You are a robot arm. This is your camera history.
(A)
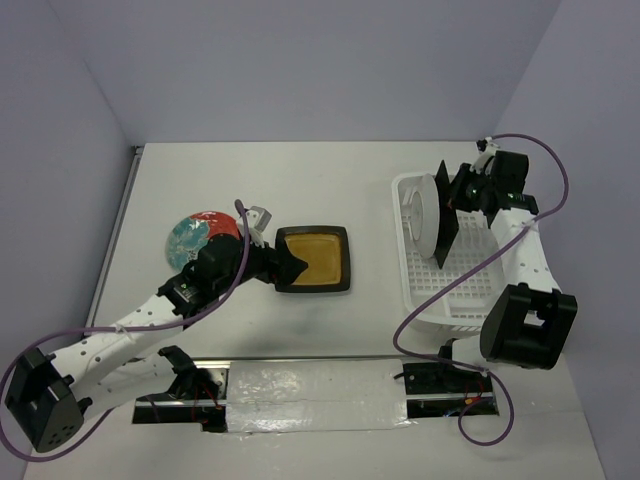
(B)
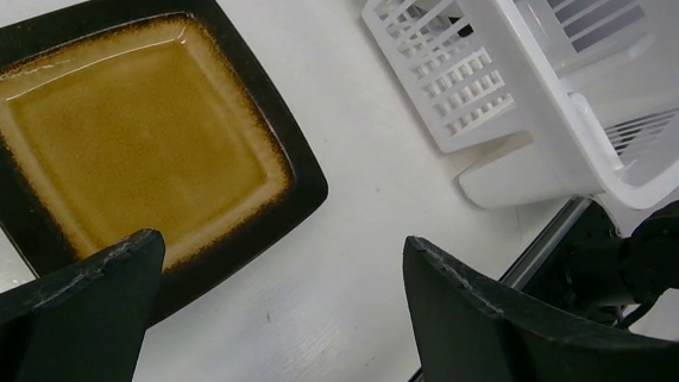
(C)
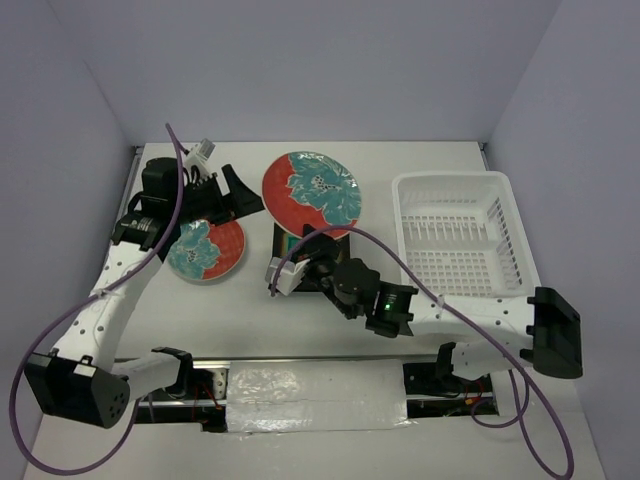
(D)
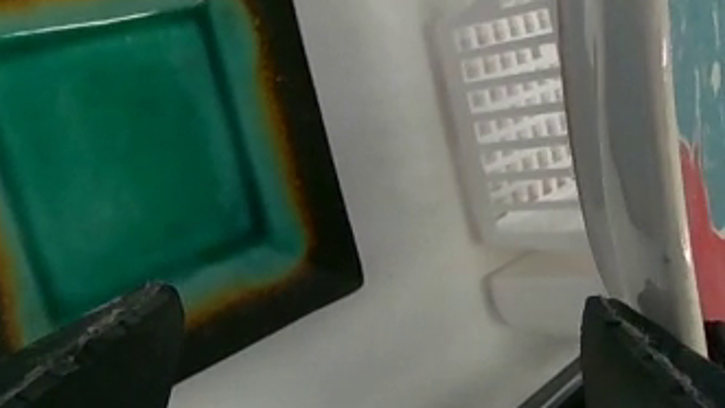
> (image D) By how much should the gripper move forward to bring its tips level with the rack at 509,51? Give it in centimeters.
About 33.0 centimeters.
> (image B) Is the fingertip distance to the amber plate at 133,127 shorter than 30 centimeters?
Yes.
